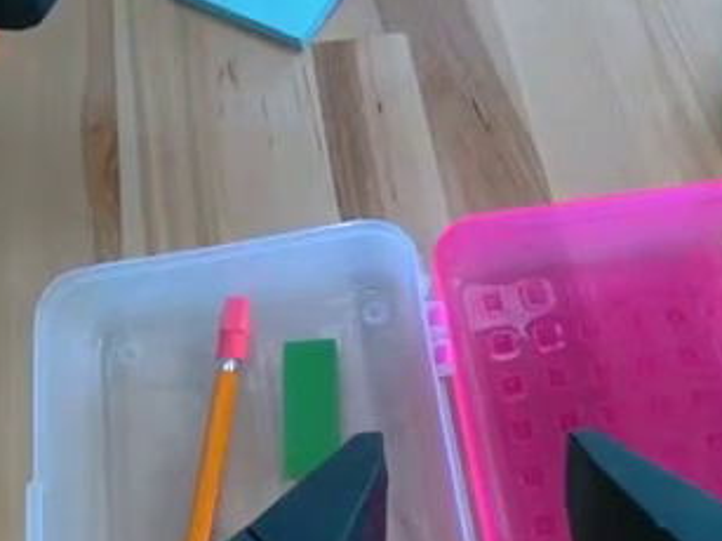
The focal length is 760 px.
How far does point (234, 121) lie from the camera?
0.340m

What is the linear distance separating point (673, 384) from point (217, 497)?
0.170 meters

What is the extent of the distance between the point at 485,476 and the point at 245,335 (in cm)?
10.2

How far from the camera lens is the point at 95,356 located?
0.289 metres

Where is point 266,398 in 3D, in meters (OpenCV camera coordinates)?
(-0.034, 0.047, 0.281)

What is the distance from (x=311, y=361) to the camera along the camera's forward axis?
27.9 cm

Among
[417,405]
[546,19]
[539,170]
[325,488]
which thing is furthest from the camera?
[546,19]

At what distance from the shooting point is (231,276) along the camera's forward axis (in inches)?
10.92

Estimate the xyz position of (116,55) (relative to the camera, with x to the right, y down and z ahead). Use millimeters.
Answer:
(-109, -96, 360)

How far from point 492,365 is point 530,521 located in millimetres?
58

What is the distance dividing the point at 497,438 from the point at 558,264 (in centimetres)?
7.5

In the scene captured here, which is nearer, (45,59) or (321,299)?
(321,299)

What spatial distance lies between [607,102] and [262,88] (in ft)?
0.501

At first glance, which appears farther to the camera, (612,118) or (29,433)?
(612,118)

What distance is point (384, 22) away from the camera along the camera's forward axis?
363mm

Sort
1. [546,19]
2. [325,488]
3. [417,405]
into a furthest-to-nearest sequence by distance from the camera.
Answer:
[546,19]
[417,405]
[325,488]

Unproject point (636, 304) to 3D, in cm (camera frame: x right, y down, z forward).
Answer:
(10.7, 1.3, 28.9)

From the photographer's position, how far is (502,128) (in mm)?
333

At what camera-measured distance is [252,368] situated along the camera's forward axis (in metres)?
0.287

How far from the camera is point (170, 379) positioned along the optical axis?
11.26 inches

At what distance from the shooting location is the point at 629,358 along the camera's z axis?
28.0 centimetres

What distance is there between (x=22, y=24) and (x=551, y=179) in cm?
20.1

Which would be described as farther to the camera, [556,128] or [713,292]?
[556,128]
